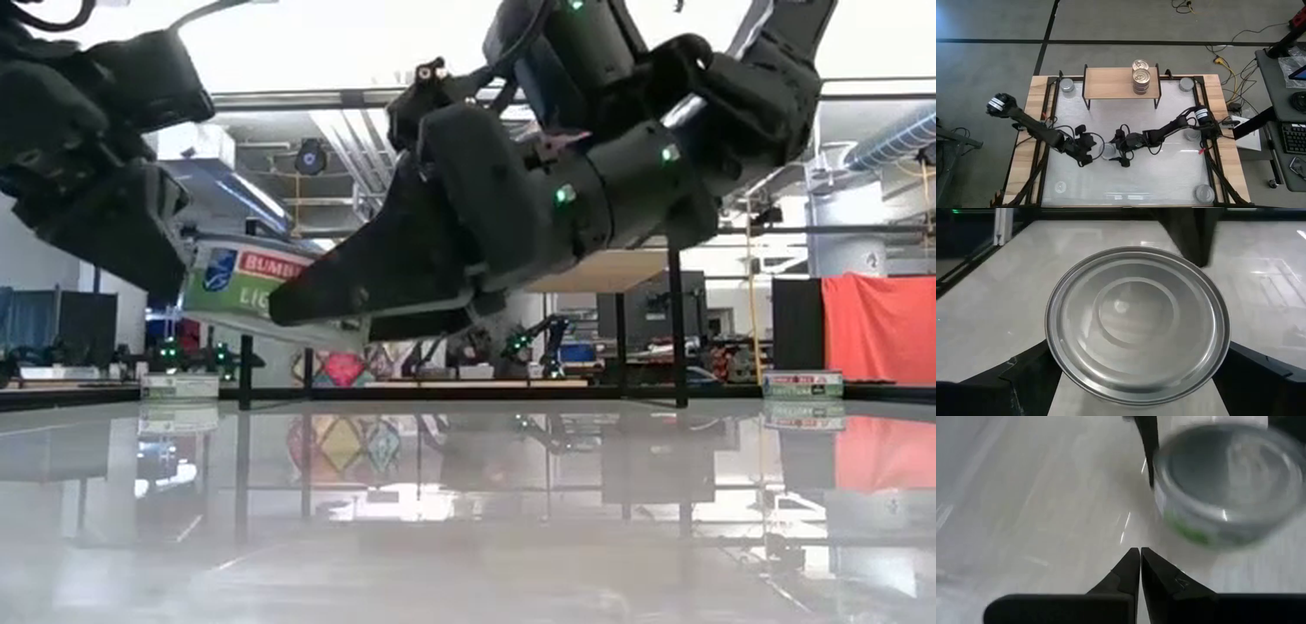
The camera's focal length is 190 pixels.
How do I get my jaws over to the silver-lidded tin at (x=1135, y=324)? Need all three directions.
Move 0 centimetres left, 2 centimetres up and 1 centimetre back.

